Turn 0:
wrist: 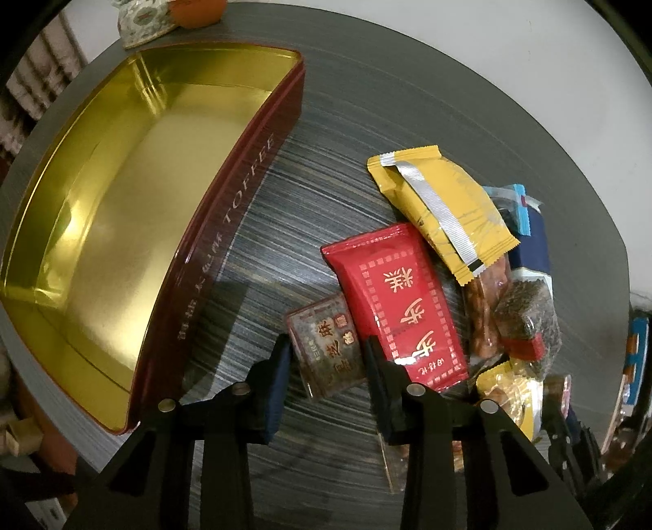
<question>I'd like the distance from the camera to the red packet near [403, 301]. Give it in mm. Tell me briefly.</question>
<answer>The red packet near [403, 301] sits about 128 millimeters away.</answer>
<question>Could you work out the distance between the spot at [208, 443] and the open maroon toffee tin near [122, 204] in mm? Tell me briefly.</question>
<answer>I get 164 millimeters.</answer>
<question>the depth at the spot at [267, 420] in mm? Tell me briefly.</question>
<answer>The depth is 65 millimeters.</answer>
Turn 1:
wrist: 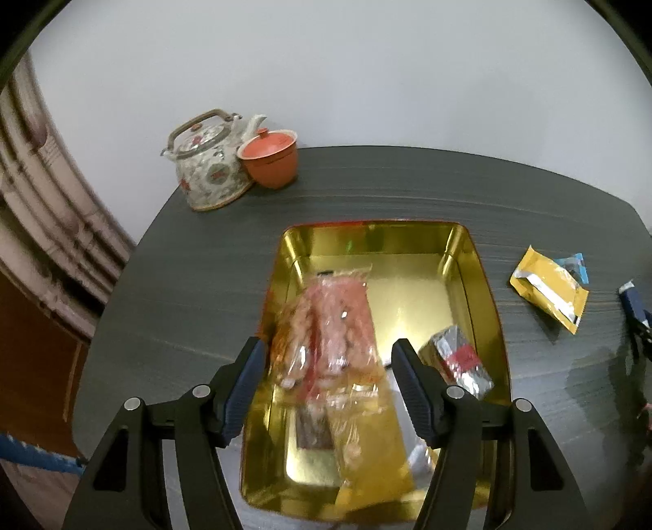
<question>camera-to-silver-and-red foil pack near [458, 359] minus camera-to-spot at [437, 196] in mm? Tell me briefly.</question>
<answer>My estimate is -156 millimeters.</answer>
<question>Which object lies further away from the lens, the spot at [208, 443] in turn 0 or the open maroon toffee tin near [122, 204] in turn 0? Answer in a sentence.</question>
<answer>The open maroon toffee tin near [122, 204] in turn 0 sits farther back.</answer>
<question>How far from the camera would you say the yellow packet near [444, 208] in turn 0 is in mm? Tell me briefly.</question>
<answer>Its depth is about 131 millimeters.</answer>
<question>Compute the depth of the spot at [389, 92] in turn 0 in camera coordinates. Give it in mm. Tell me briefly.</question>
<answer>Roughly 176 millimeters.</answer>
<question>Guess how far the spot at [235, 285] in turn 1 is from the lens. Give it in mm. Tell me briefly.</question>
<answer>Around 265 millimeters.</answer>
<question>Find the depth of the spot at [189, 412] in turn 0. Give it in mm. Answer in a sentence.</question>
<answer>The camera is 64 millimeters from the spot at [189, 412] in turn 0.</answer>
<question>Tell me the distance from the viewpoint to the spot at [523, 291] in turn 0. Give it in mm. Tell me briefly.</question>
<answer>The spot at [523, 291] in turn 0 sits about 115 millimeters away.</answer>
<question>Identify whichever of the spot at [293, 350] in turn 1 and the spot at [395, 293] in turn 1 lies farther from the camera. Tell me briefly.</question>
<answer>The farther one is the spot at [395, 293] in turn 1.</answer>
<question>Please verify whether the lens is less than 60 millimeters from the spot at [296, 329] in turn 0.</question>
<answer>no</answer>
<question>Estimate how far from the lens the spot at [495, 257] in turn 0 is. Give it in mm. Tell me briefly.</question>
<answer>123 millimeters.</answer>
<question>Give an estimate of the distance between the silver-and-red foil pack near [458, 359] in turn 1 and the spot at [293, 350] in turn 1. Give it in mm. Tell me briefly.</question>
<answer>118 millimeters</answer>
